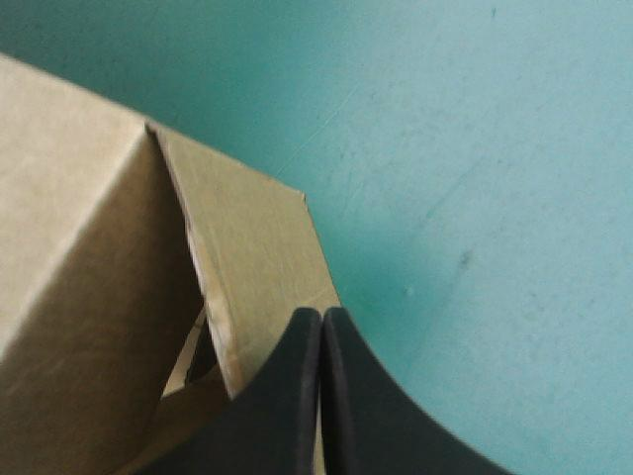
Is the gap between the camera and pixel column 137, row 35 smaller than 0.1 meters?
no

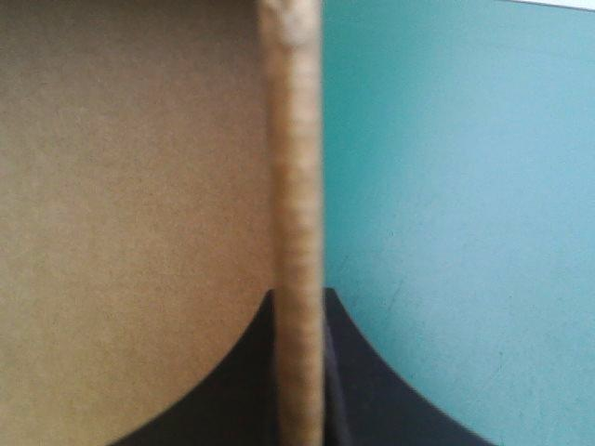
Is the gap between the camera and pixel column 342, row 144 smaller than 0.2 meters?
no

